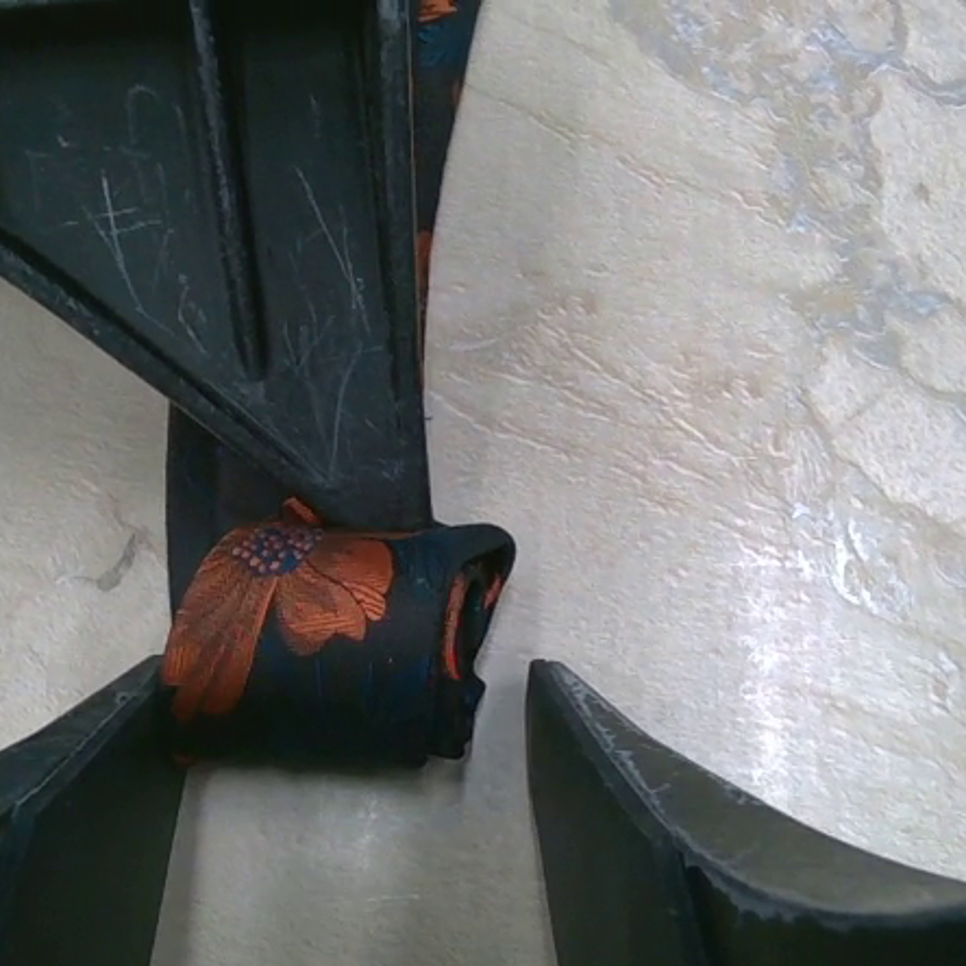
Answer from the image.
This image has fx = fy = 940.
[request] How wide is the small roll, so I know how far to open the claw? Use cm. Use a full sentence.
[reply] The real width of the small roll is roughly 4.4cm.
